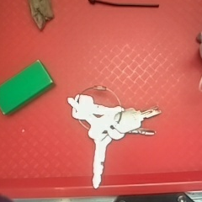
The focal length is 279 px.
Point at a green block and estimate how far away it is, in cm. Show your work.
Position in the image: (22, 86)
Opposite edges: (14, 75), (30, 100)
Apparent size = √((30 - 14)² + (100 - 75)²) = 30 px
Physical size ≈ 3.4 cm
Distance = focal length · physical size / apparent size = 279 · 3.4 / 30 = 31.6 cm
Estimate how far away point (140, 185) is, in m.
0.295
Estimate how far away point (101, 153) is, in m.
0.311
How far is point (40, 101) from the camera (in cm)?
31.8
